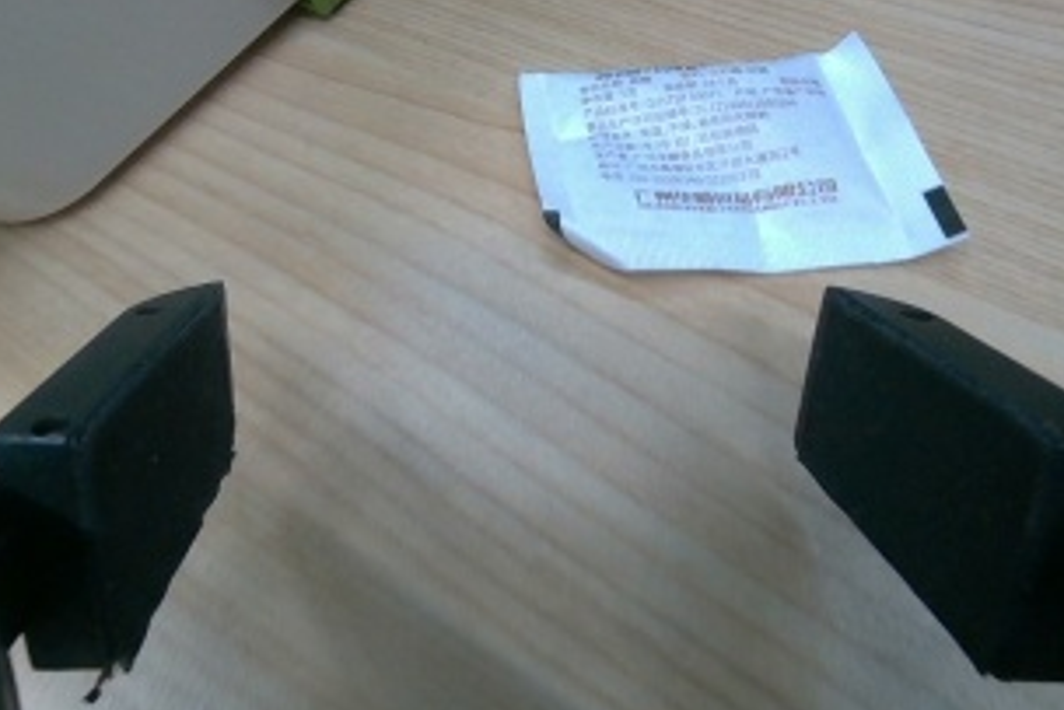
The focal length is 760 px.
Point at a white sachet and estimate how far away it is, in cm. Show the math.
Location: (736, 162)
Opposite edges: (541, 188), (923, 143)
Apparent span = sqrt((923 - 541)^2 + (188 - 143)^2) = 385 px
True span: about 7.1 cm
Distance from the camera = focal length * true span / apparent span = 760 * 7.1 / 385 = 14.0 cm
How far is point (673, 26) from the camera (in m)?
0.17
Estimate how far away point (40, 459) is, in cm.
6.1
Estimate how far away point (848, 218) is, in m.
0.13
